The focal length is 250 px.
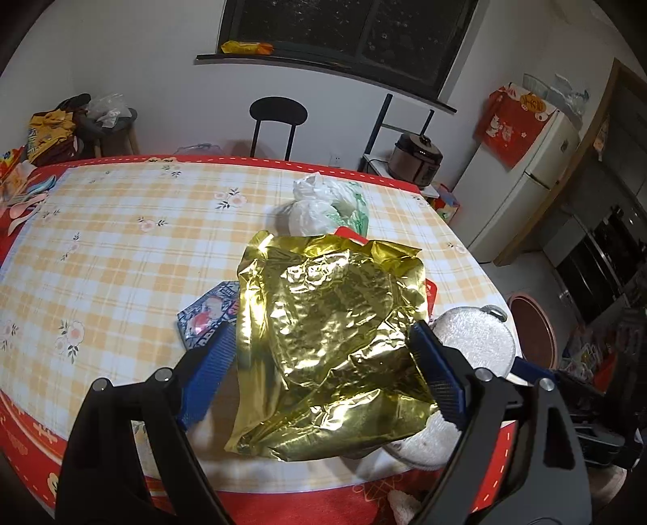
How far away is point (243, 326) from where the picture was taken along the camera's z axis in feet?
0.363

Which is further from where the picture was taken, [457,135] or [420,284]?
[457,135]

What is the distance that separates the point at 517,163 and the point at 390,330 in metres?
1.682

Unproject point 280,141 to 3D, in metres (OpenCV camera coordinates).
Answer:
(-0.248, -0.666, 1.295)

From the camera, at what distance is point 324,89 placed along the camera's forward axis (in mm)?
1097

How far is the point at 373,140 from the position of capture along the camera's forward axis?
55.64 inches

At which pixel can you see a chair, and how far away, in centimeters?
(278,110), 88.9 centimeters

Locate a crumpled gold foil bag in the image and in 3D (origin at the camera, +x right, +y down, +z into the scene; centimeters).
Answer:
[332, 347], at (0.4, 4.0, 10.6)

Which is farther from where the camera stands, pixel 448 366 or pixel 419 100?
pixel 419 100

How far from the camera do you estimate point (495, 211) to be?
136.0cm

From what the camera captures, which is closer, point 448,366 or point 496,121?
point 448,366

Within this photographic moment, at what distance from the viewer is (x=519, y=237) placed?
157.4cm

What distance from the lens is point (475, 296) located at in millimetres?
415

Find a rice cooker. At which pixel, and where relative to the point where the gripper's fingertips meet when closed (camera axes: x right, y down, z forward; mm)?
[417, 162], offset (488, -541, 1040)

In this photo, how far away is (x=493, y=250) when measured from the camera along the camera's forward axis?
1.668 metres

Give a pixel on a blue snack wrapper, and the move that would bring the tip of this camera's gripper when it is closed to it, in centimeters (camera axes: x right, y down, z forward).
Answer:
[206, 319], offset (-13.9, 3.7, 13.7)

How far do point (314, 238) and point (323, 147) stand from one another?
1413 mm

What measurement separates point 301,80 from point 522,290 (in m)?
2.401

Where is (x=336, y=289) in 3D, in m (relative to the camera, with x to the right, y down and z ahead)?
(0.007, 0.015, 0.125)

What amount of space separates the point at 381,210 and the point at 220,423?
0.500m

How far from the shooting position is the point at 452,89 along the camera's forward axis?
1.191 metres
